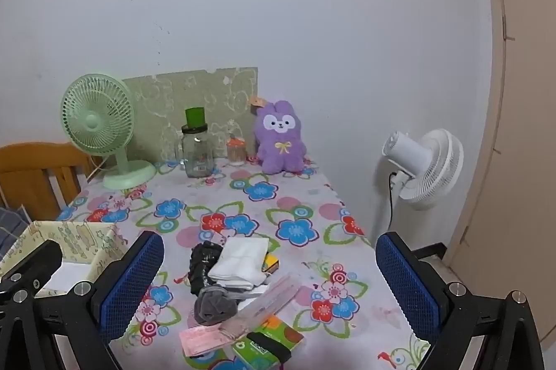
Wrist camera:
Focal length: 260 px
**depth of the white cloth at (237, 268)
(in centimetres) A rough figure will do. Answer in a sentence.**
The white cloth at (237, 268) has a depth from the camera of 32 cm.

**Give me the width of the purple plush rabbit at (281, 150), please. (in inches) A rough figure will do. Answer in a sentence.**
To fit around the purple plush rabbit at (281, 150), the fingers should spread 5 in.

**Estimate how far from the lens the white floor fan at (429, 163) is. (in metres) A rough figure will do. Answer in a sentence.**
Seen from the camera, the white floor fan at (429, 163) lies at a depth of 0.70 m.

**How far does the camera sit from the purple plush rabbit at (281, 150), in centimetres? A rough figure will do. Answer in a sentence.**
The purple plush rabbit at (281, 150) lies at roughly 69 cm from the camera.

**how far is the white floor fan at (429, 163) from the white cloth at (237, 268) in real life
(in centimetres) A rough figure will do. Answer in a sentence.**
From the white cloth at (237, 268) to the white floor fan at (429, 163) it is 69 cm.

